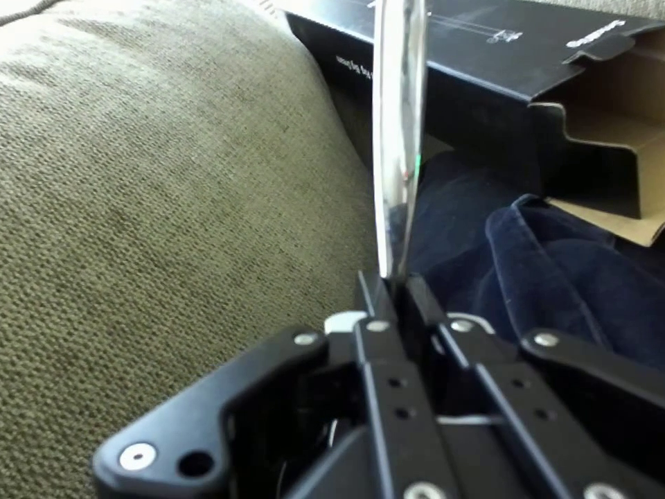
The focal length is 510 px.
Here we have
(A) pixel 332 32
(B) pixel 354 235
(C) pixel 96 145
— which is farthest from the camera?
(A) pixel 332 32

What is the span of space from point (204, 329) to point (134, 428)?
0.470ft

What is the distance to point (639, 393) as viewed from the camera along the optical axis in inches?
4.14

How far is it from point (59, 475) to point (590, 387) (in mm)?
164

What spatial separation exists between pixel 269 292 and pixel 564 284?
14.0 cm

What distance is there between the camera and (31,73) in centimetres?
27.0

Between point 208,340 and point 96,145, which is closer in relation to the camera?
point 208,340

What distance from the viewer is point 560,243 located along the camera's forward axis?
233 mm

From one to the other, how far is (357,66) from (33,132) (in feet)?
0.963

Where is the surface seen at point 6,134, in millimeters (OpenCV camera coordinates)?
(-154, -54, 230)

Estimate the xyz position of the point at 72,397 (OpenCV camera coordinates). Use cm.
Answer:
(-9.5, 5.4, 18.0)

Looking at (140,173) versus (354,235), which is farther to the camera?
(354,235)

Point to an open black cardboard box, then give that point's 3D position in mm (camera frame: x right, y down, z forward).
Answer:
[485, 52], at (92, -119, 315)

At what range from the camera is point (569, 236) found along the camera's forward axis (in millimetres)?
249

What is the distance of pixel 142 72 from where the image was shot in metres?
0.319

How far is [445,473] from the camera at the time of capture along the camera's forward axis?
74 mm

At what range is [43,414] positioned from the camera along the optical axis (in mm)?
172

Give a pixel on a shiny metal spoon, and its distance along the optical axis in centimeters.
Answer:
(400, 103), 15.4 centimeters

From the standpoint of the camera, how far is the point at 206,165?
291 millimetres
